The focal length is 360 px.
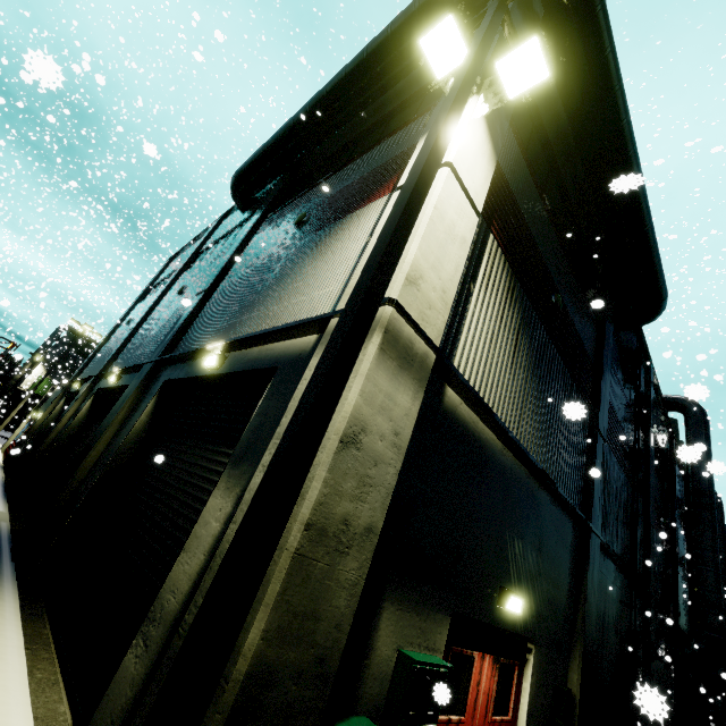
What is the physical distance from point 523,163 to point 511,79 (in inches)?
79.7

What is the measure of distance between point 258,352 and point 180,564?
3.10 metres

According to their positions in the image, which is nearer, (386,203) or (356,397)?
(356,397)

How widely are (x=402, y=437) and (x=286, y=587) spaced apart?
67.3 inches

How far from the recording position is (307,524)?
2.88 metres

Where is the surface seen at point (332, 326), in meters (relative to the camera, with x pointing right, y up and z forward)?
(-0.36, 0.44, 4.34)

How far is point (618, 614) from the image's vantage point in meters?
10.4

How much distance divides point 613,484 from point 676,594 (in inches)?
515

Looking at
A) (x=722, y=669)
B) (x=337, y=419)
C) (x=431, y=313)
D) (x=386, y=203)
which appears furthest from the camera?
(x=722, y=669)

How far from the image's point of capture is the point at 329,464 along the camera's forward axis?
3.08 m

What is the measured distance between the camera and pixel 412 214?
311 cm

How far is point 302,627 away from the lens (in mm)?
2775

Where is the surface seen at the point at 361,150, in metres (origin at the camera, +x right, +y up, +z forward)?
(-0.05, 5.70, 9.73)

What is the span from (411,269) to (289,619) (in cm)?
347

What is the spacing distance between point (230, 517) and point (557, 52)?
12635 mm

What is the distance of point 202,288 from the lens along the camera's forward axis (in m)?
11.0

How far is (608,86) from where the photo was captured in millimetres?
8281

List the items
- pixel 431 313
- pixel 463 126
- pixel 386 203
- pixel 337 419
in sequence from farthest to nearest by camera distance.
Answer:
1. pixel 386 203
2. pixel 463 126
3. pixel 431 313
4. pixel 337 419

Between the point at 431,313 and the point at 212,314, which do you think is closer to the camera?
the point at 431,313

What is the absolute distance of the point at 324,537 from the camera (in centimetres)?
299

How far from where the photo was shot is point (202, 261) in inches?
623

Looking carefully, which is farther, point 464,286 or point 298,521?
point 464,286

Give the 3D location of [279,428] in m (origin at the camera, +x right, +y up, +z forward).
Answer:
(-0.87, -0.68, 3.80)
